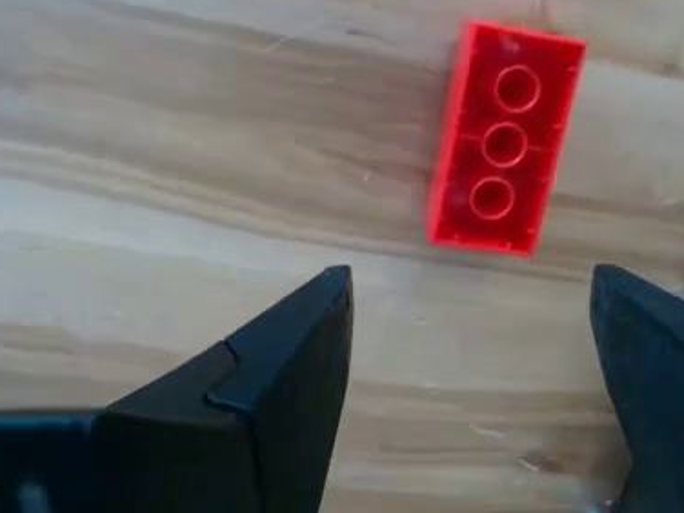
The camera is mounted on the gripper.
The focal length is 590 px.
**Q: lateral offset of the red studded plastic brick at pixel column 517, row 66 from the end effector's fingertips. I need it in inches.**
Right: 0.6 inches

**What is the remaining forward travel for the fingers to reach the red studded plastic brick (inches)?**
2.6 inches

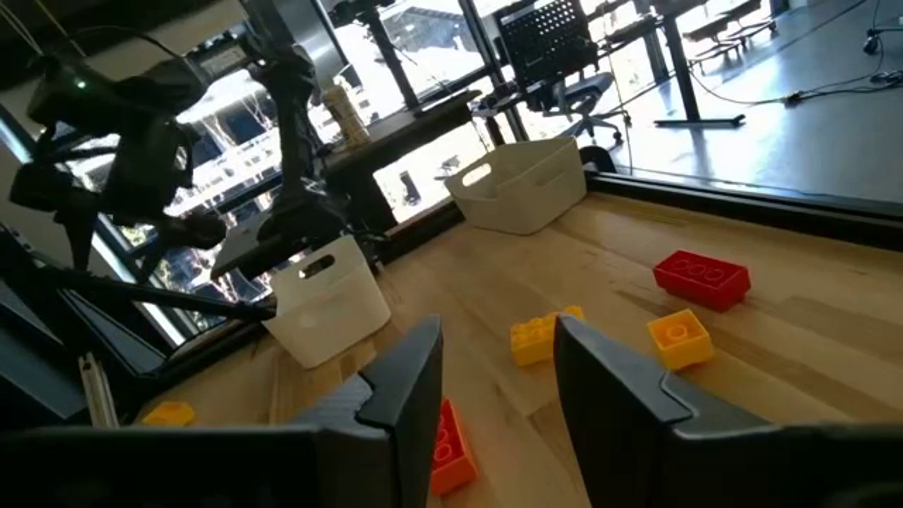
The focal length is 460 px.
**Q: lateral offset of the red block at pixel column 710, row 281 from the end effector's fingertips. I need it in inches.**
Right: 6.9 inches

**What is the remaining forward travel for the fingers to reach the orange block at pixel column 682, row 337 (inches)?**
6.7 inches

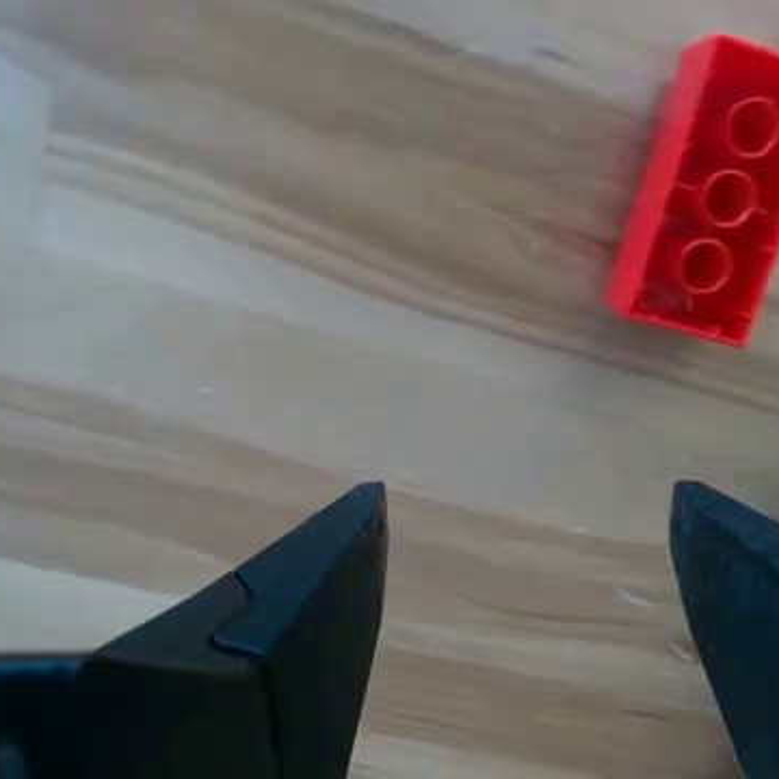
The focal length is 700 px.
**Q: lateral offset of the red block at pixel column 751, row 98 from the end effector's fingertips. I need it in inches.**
Right: 2.0 inches

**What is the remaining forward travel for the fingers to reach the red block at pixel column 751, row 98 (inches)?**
2.9 inches

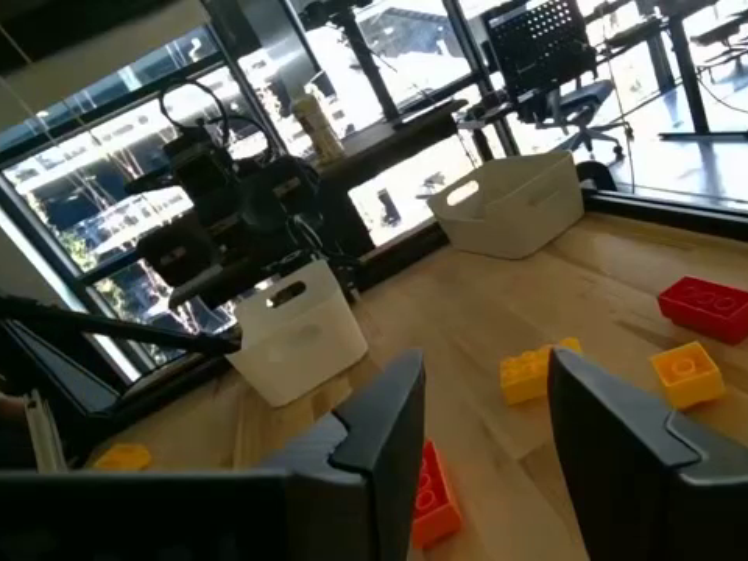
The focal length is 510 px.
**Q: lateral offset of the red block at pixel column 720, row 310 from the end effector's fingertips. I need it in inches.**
Right: 6.9 inches

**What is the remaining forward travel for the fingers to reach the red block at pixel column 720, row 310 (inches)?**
8.5 inches

